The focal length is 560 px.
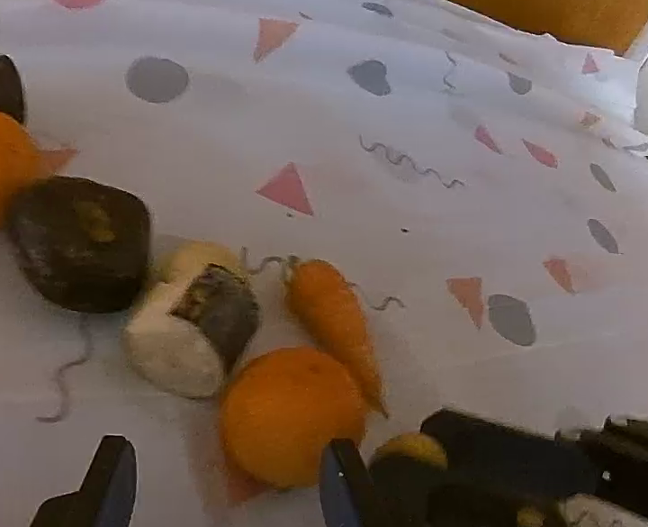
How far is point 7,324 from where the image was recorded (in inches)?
5.65

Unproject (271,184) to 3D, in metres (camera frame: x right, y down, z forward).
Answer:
(-0.022, -0.034, 0.238)

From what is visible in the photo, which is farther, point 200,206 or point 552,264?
point 552,264

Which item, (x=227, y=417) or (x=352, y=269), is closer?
(x=227, y=417)

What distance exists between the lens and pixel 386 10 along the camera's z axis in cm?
43.1

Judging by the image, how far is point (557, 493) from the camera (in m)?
0.14

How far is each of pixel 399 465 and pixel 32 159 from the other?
0.15 metres

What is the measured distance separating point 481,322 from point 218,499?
14.5cm

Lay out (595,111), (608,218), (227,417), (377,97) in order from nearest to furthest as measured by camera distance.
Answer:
(227,417) → (377,97) → (608,218) → (595,111)

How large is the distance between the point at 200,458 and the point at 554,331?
7.50 inches

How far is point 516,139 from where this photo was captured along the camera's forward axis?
387 millimetres

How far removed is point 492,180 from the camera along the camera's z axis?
0.33 meters

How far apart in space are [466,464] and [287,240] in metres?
0.11

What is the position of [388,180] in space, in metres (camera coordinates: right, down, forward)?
(0.033, -0.042, 0.278)

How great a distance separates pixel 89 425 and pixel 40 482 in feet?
0.07

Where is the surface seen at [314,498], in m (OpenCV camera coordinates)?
(-0.001, 0.068, 0.152)

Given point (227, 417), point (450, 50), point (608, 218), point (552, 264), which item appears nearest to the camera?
point (227, 417)

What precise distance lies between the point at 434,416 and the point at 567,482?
4.9cm

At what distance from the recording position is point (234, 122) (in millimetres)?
255

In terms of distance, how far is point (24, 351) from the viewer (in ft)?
0.46

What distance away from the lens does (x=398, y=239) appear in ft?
0.82

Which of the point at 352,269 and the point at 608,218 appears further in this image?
the point at 608,218

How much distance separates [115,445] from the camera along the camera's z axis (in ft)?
0.34
